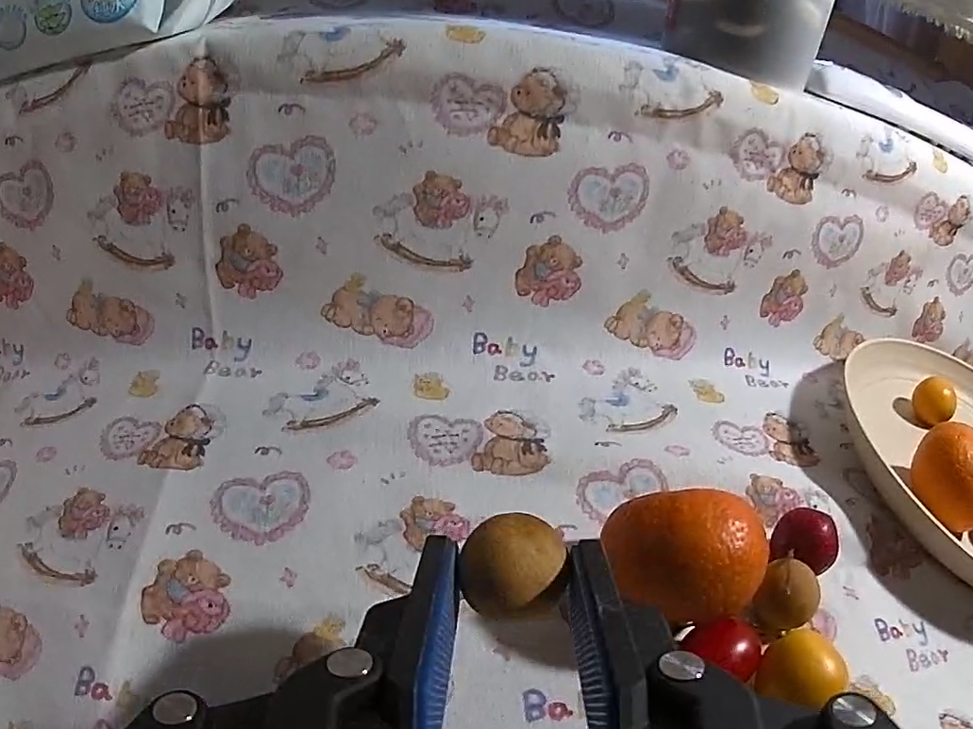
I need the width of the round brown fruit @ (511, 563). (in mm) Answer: 22 mm
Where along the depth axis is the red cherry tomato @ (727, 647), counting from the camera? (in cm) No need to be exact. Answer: 14 cm
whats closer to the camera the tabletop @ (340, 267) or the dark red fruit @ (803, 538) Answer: the dark red fruit
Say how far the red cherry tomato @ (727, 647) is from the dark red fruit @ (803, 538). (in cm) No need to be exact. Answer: 6 cm
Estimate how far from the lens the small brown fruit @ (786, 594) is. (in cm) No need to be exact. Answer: 16 cm
